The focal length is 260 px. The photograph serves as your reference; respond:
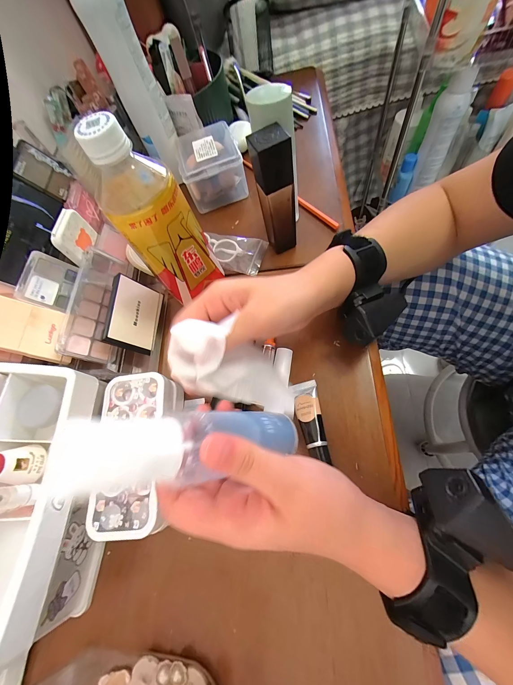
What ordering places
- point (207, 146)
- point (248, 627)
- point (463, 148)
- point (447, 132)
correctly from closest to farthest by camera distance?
point (248, 627), point (207, 146), point (447, 132), point (463, 148)

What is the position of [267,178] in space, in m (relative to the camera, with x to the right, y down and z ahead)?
(0.010, -0.156, 0.252)

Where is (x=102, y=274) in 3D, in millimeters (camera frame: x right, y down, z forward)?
(-179, -80, 307)

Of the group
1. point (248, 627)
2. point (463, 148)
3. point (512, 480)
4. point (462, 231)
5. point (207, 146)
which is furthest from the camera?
point (463, 148)

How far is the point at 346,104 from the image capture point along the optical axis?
0.606 metres

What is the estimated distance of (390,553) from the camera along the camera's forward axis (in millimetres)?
148

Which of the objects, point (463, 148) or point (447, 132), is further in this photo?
point (463, 148)

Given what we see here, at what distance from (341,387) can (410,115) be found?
0.562 meters

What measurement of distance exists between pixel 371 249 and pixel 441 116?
0.470 m

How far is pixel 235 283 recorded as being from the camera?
0.201 metres

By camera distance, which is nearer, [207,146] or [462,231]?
[462,231]

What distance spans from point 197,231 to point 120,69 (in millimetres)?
244

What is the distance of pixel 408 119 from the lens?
0.501 metres

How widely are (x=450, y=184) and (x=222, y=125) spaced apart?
1.008 ft

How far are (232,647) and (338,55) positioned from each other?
0.903 meters

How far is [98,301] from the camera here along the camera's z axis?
29.7 cm

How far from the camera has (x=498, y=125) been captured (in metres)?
0.485

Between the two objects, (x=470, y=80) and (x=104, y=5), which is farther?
(x=470, y=80)

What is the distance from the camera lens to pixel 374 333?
0.226 meters

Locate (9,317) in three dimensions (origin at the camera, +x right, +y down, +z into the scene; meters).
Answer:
(-0.232, -0.024, 0.247)

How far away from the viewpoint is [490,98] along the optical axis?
1.942 ft

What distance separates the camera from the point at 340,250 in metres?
0.231

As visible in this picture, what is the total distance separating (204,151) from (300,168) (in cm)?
14.0
